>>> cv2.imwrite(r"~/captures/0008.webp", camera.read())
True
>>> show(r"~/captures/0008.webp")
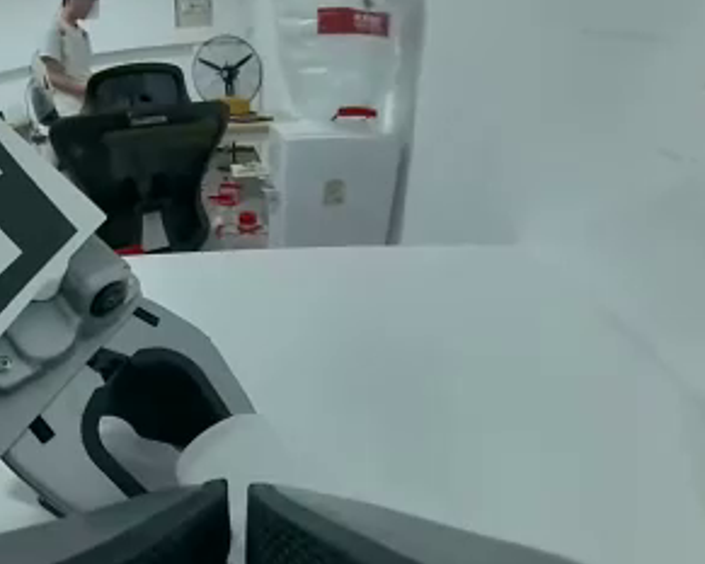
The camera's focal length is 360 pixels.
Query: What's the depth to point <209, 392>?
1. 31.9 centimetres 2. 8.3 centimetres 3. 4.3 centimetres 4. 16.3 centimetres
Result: 4
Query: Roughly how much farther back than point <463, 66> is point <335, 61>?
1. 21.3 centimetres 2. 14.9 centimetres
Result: 2
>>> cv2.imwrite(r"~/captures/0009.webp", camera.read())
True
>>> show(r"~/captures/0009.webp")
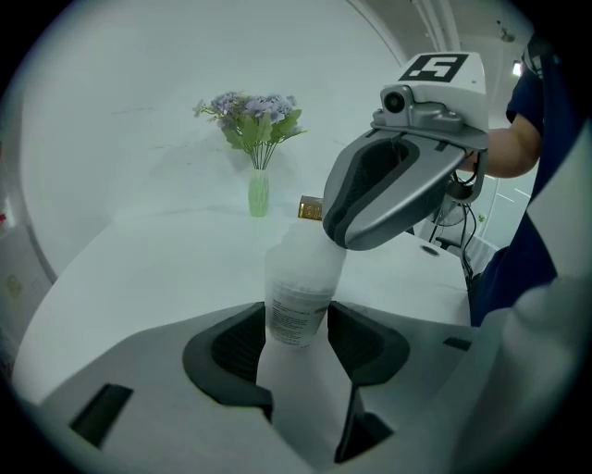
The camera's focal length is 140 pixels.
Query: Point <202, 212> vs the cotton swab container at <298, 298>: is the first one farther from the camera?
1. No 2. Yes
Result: 2
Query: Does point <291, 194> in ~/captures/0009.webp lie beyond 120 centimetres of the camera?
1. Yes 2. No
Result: 2
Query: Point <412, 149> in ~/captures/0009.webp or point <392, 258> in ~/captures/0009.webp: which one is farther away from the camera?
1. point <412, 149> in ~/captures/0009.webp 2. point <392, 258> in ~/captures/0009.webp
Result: 2
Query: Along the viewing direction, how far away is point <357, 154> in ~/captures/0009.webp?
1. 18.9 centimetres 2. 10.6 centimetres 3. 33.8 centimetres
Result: 2
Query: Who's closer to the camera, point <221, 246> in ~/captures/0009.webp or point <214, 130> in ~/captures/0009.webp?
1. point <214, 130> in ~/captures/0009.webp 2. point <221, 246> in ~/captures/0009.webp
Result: 2
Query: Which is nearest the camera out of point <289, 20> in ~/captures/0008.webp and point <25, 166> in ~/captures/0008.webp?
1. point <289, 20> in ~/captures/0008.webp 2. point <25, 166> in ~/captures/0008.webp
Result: 2
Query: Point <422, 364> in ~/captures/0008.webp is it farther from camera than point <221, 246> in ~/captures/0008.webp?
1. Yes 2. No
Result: 2
